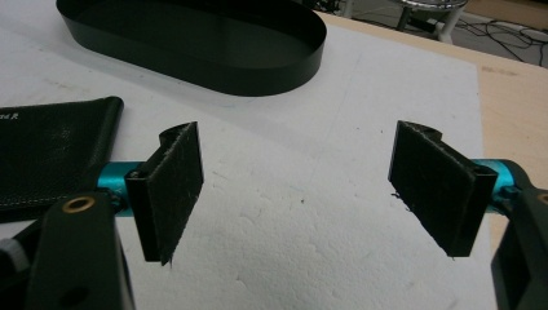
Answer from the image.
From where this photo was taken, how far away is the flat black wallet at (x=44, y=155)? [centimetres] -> 18.4 cm
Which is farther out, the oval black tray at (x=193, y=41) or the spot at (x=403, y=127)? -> The oval black tray at (x=193, y=41)
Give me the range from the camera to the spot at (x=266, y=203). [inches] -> 7.3 in
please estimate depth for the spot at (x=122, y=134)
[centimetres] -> 21.7 cm
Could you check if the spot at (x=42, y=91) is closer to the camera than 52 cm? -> Yes
